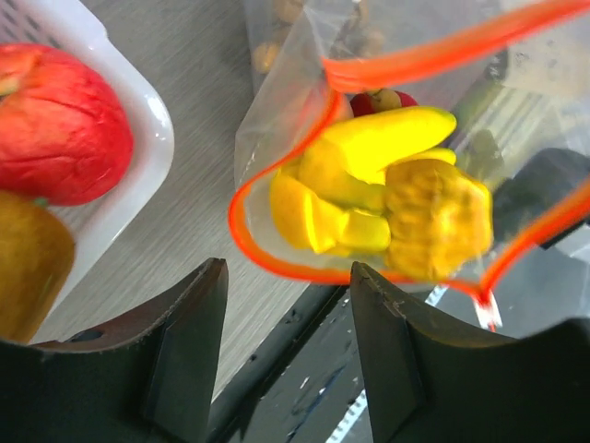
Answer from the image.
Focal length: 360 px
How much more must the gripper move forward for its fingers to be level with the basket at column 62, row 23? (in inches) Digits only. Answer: 3.2
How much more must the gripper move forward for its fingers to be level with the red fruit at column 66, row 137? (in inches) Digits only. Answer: 1.2
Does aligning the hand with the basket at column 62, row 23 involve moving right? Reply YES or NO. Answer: NO
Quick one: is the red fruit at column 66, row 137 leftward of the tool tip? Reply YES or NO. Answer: YES
